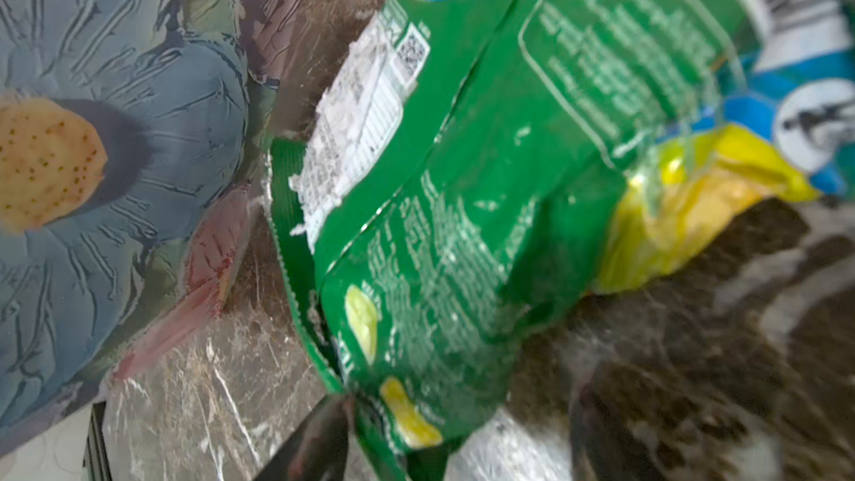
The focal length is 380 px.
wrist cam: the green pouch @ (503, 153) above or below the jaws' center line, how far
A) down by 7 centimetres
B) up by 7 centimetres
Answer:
B
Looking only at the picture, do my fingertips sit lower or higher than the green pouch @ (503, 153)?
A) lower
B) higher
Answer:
A
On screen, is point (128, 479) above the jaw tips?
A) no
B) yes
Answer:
A
